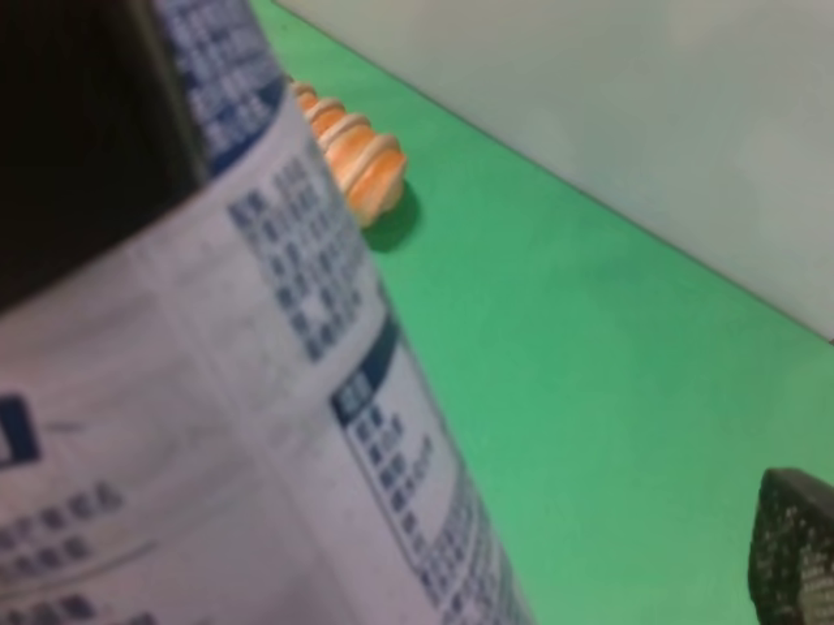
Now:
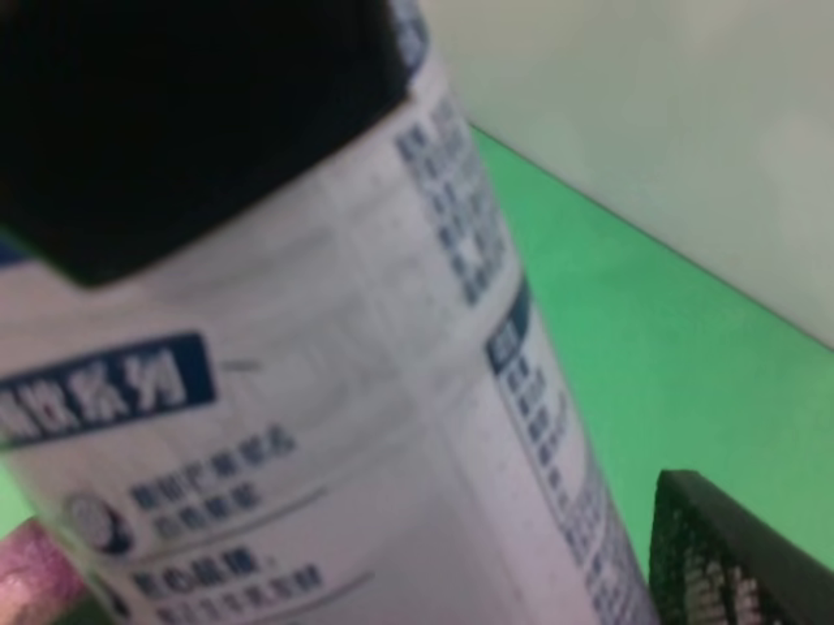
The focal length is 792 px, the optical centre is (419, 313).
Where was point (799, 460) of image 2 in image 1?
[795, 452]
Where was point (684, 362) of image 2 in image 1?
[680, 356]
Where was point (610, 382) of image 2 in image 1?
[606, 376]
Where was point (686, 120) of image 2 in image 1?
[679, 113]
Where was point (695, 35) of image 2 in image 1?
[688, 28]
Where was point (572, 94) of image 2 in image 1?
[566, 88]
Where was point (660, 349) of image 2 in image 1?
[655, 343]
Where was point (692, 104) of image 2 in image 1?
[686, 97]
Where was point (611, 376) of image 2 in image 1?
[607, 371]
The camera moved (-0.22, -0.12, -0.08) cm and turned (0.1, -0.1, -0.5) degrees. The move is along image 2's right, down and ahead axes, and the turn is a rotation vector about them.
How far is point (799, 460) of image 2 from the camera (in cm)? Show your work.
In image 1: (795, 452)
Lens distortion: small
With the camera's turn undone = (795, 452) rotated by (-0.1, 0.1, 0.5) degrees = (796, 457)
Shift in x = 796 - 799 = -3 px, too small to triangulate
Estimated depth ~ 40.0 cm
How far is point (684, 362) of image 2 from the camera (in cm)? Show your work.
In image 1: (680, 356)
Lens distortion: small
With the camera's turn undone = (680, 356) rotated by (-0.1, 0.1, 0.5) degrees = (681, 360)
Shift in x = 681 - 684 = -3 px, too small to triangulate
Estimated depth ~ 42.1 cm
